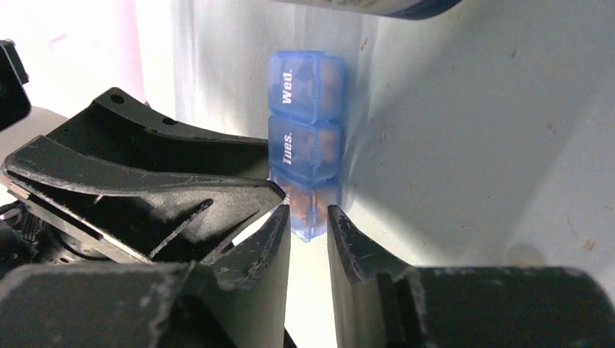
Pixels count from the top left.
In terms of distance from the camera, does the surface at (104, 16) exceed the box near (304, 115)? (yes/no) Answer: Yes
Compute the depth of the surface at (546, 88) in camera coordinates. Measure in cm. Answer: 8.1cm
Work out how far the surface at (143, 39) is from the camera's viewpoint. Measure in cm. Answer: 49.6cm
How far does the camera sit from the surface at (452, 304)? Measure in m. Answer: 0.032m
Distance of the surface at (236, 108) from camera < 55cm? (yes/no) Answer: Yes
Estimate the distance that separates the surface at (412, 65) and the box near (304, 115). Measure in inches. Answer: 1.9in
